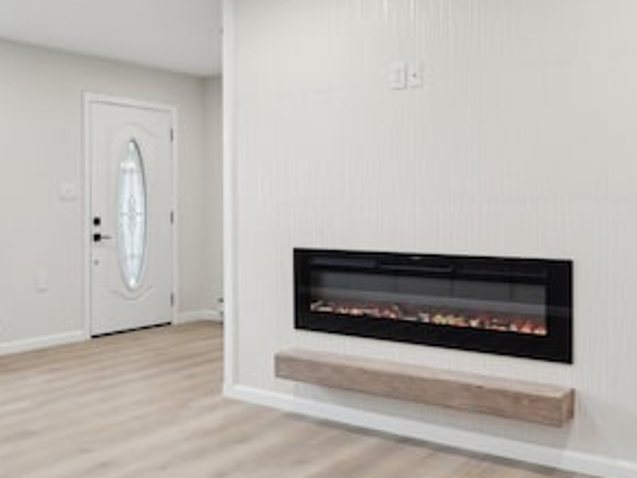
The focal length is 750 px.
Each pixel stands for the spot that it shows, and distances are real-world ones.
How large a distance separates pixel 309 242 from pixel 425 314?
0.77 meters

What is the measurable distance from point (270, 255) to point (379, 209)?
0.77 metres

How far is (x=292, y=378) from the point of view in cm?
395

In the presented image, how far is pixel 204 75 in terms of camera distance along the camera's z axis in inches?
287

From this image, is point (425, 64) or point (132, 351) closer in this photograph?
point (425, 64)

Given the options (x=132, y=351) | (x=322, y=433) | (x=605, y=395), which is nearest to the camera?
(x=605, y=395)

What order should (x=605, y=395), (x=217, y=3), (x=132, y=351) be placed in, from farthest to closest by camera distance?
(x=132, y=351), (x=217, y=3), (x=605, y=395)

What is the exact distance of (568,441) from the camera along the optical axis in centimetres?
323

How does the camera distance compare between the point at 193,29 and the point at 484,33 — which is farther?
the point at 193,29

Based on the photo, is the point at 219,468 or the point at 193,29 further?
the point at 193,29

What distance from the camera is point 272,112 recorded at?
164 inches

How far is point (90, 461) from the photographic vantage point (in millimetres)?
3369

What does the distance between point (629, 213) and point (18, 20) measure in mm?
4190

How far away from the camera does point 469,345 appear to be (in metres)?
3.51

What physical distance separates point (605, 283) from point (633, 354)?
0.98 feet

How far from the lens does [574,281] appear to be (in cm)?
319

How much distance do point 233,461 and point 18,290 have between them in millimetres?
3224

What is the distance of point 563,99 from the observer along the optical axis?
10.4 feet

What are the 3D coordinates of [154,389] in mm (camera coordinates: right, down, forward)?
(-997, 908, 4639)

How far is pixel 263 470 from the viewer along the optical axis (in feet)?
10.7

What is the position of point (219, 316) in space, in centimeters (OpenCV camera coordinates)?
(-96, 75, 742)

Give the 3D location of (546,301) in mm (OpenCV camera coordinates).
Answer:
(991, 269, 3279)

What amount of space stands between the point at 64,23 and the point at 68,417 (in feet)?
9.08
